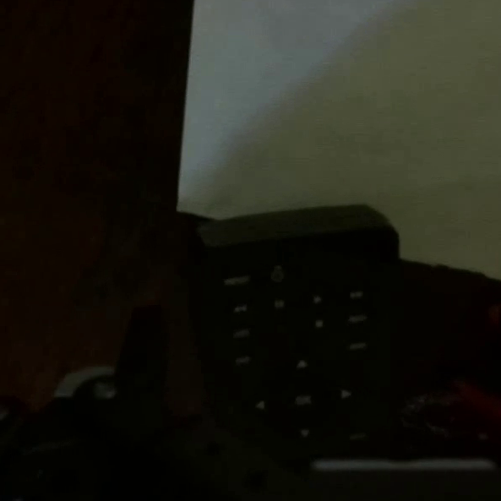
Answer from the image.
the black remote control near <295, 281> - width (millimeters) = 55
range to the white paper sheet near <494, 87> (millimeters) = 170
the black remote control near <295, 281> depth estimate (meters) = 0.163
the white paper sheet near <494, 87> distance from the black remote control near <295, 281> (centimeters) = 7.7
